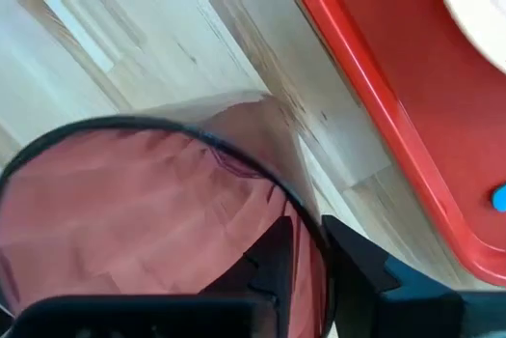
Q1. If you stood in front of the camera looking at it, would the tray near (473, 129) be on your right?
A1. No

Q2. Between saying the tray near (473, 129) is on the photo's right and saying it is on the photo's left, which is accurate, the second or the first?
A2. The first

